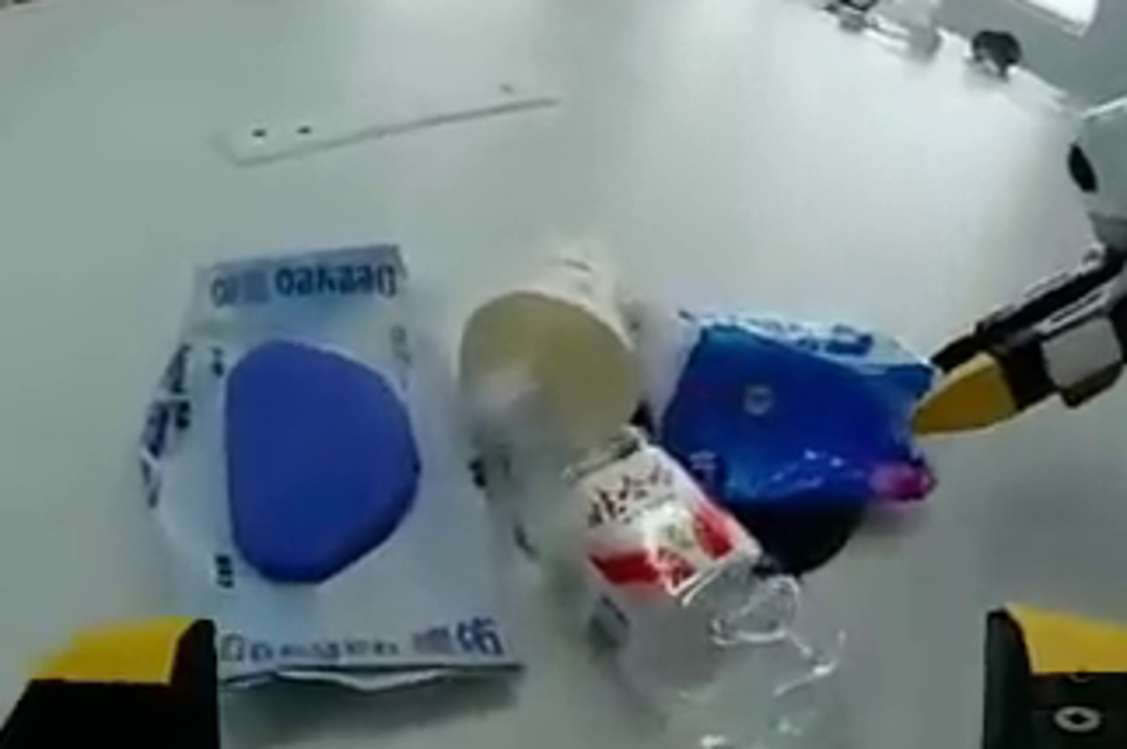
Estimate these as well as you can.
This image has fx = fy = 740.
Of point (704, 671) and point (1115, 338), point (1115, 338) is higher.
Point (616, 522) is 5.3 centimetres above the table.
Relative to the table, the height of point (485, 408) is 3.2 centimetres.
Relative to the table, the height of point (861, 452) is 2.6 centimetres.
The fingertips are 11.6 centimetres off the table.
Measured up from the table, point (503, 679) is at 0.0 centimetres.
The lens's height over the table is 22.8 centimetres.
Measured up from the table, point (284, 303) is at 1.9 centimetres.
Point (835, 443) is 2.7 centimetres above the table.
